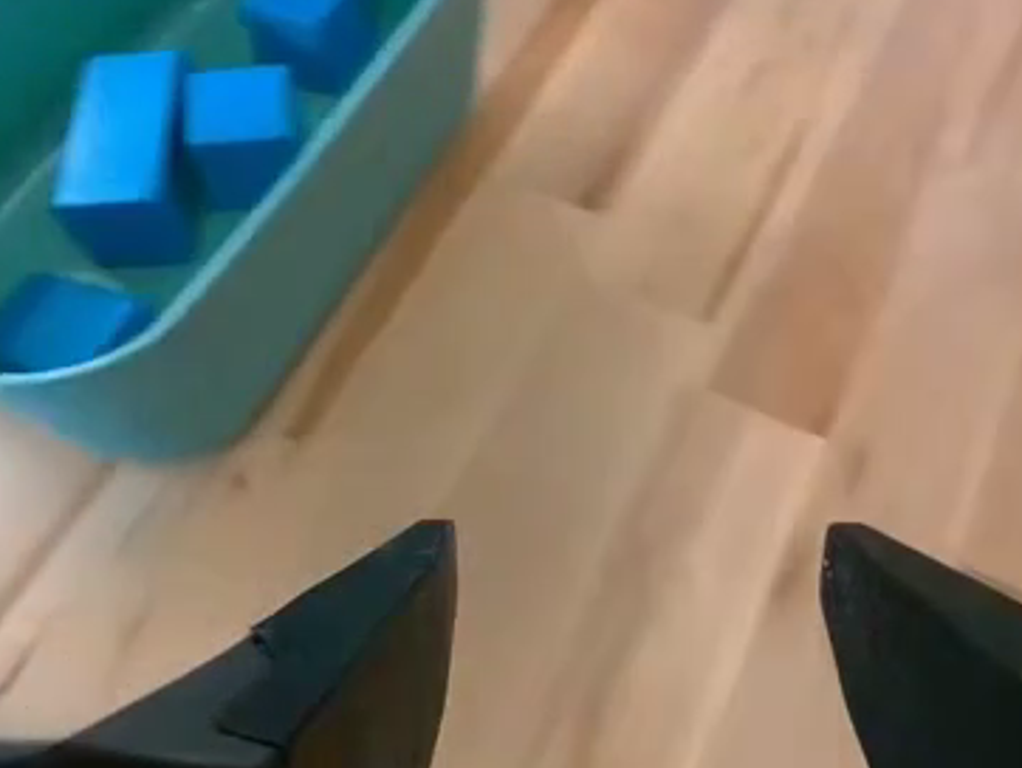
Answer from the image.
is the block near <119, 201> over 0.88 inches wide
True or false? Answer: True.
